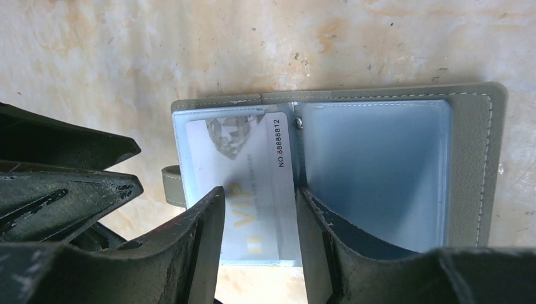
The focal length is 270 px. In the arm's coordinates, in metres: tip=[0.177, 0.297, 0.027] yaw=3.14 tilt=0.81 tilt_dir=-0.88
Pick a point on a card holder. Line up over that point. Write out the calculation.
Card holder: at (471, 158)
Where the gripper would land: (260, 191)
Error right in the image ≈ 0.089 m
Error up in the image ≈ 0.031 m
Image right, in the arm's axes = (cos(yaw), sin(yaw)) = (cos(3.14), sin(3.14)) = (-1.000, 0.002)
Image up, in the arm's axes = (-sin(yaw), cos(yaw)) = (-0.002, -1.000)
Move = error right × image right + error up × image up = 0.089 × (-1.000, 0.002) + 0.031 × (-0.002, -1.000) = (-0.089, -0.031) m
New position = tip + move = (0.177, 0.297) + (-0.089, -0.031) = (0.088, 0.266) m
Distance to move = √((-0.089)² + (-0.031)²) = 0.094 m
Lined up before the move (within 0.02 m)? 0.094 ≥ 0.02, so no
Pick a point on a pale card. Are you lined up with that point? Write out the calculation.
Pale card: at (237, 149)
Where the gripper would land: (260, 191)
Error right in the image ≈ -0.008 m
Error up in the image ≈ 0.024 m
Image right, in the arm's axes = (cos(yaw), sin(yaw)) = (cos(3.14), sin(3.14)) = (-1.000, 0.002)
Image up, in the arm's axes = (-sin(yaw), cos(yaw)) = (-0.002, -1.000)
Move = error right × image right + error up × image up = -0.008 × (-1.000, 0.002) + 0.024 × (-0.002, -1.000) = (0.008, -0.024) m
New position = tip + move = (0.177, 0.297) + (0.008, -0.024) = (0.185, 0.273) m
Distance to move = √(0.008² + (-0.024)²) = 0.025 m
Lined up (within 0.02 m)? 0.025 ≥ 0.02, so no
